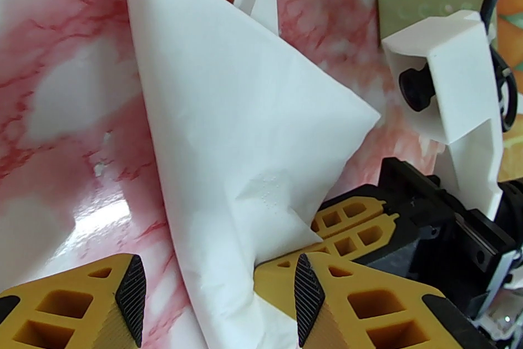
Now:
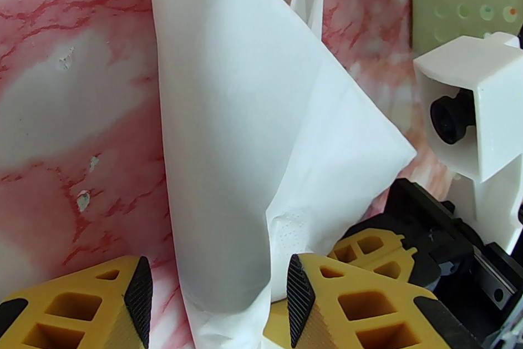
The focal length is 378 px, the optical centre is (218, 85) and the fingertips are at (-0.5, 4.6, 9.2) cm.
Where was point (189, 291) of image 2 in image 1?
[183, 255]
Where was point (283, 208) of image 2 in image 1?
[258, 171]
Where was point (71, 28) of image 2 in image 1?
[89, 36]
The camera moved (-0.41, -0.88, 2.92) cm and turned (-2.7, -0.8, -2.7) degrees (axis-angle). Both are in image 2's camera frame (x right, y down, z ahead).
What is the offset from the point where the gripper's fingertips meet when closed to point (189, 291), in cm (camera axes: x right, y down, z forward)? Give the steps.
Match in image 1: (183, 255)
Lens distortion: too large to triangulate
Depth by eye ~ 9.5 cm
Right of the camera ~ -0.8 cm
Down from the camera ~ 5.9 cm
From the fingertips = (right, down, depth) - fingertips = (-0.8, 5.9, 9.5) - (-0.5, 4.6, 9.2) = (-0.3, 1.3, 0.3) cm
Between the fingers? maybe
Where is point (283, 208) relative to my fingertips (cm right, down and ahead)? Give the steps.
Match in image 1: (258, 171)
Lens distortion: small
Without the rotation = (258, 171) rotated by (2.7, 0.8, 2.7) degrees = (259, 154)
Disparity in y = 154 - 208 = -54 px
Pixels from centre = 154 - 85 = 69 px
Depth = (focal length * move down - pixels from centre * move ahead) / disparity = (378 * (-0.88) - 69 * 2.92) / (-54) = (-332.64 - 201.48) / (-54) = -534.12 / (-54) = 9.9 cm
Right of the camera ~ 1.8 cm
Down from the camera ~ 3.4 cm
From the fingertips = (right, down, depth) - fingertips = (1.8, 3.4, 9.9) - (-0.5, 4.6, 9.2) = (2.3, -1.2, 0.7) cm
Between the fingers? maybe
